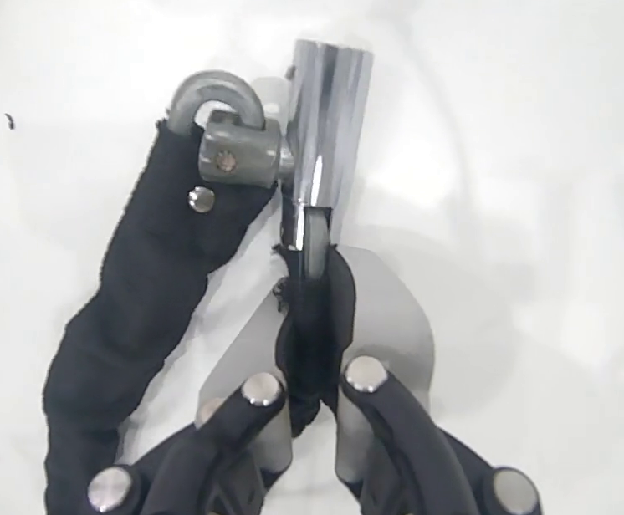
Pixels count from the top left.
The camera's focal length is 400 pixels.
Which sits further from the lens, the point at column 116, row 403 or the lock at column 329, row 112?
The point at column 116, row 403
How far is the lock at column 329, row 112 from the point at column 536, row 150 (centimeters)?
5.4 centimeters
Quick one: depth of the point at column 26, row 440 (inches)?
7.2 inches
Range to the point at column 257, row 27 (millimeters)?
99 millimeters
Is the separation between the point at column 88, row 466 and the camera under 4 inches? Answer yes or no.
No
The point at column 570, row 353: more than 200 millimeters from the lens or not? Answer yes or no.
No
